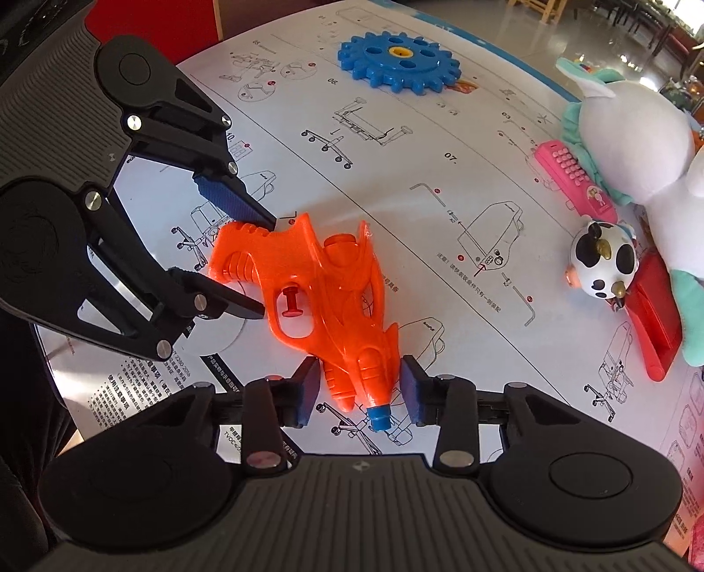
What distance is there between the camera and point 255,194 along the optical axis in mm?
206

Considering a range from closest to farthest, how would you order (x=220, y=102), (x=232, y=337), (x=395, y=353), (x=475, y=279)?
(x=395, y=353) → (x=232, y=337) → (x=475, y=279) → (x=220, y=102)

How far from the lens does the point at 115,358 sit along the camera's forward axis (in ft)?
0.518

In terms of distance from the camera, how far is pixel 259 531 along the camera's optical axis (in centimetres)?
3.6

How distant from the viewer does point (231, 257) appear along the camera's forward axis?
0.544 ft

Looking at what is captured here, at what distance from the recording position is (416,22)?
32.2 cm

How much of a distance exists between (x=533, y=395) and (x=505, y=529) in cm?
5.1

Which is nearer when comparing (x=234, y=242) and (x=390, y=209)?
(x=234, y=242)

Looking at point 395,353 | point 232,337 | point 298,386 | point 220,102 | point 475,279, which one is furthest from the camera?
point 220,102

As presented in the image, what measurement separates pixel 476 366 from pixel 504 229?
9.7 cm

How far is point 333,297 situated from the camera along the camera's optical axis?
15.5 cm

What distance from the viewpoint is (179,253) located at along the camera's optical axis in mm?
186

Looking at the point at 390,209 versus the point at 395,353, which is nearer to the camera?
the point at 395,353

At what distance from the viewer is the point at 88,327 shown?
7.8 cm

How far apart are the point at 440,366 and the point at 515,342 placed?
5.1 cm

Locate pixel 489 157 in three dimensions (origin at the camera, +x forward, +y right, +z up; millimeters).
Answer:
(234, 101, 102)

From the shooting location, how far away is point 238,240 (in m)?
0.167

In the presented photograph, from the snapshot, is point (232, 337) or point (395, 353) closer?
point (395, 353)

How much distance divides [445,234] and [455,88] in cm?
17.4

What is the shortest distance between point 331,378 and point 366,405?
20 mm

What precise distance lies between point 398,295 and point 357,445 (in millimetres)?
85

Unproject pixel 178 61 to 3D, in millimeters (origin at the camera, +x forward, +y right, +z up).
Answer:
(261, -204, 249)

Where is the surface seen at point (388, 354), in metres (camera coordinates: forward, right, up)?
(0.145, 0.012, -0.031)
